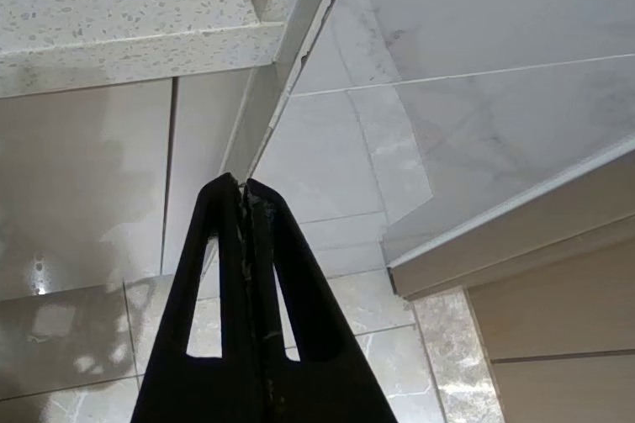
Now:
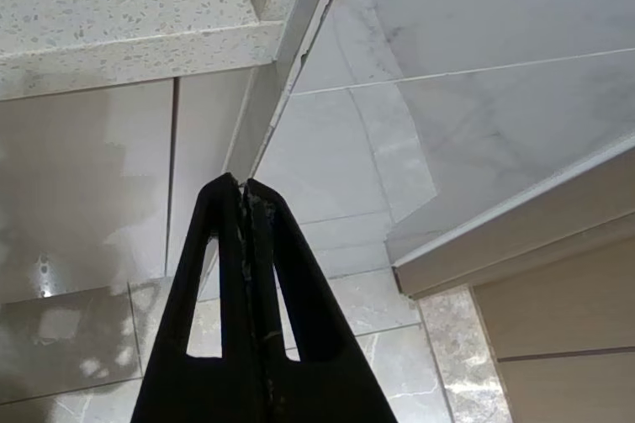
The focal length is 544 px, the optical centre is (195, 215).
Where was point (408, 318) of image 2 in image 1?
[402, 319]
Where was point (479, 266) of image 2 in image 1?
[475, 268]
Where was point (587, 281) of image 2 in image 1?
[581, 284]
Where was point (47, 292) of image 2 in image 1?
[42, 289]
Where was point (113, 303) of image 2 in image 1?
[107, 300]
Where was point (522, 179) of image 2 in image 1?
[519, 182]
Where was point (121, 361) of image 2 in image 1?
[115, 358]
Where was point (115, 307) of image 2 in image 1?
[110, 304]
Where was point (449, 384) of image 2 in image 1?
[442, 385]
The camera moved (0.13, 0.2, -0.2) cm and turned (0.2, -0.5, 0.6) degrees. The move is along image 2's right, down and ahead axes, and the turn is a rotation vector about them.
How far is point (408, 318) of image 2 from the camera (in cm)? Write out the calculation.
Same point in image 1: (402, 319)
Lens distortion: small
Corrected for the turn = (402, 319) rotated by (-0.2, 0.5, -0.6) degrees = (409, 319)
Shift in x = 409 - 408 = 1 px, too small to triangulate
Depth ≈ 109.3 cm
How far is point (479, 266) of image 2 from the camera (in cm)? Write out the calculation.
Same point in image 1: (475, 268)
Lens distortion: small
Corrected for the turn = (475, 268) rotated by (-0.2, 0.5, -0.6) degrees = (482, 267)
Shift in x = 482 - 479 = 3 px, too small to triangulate
Depth ≈ 80.8 cm
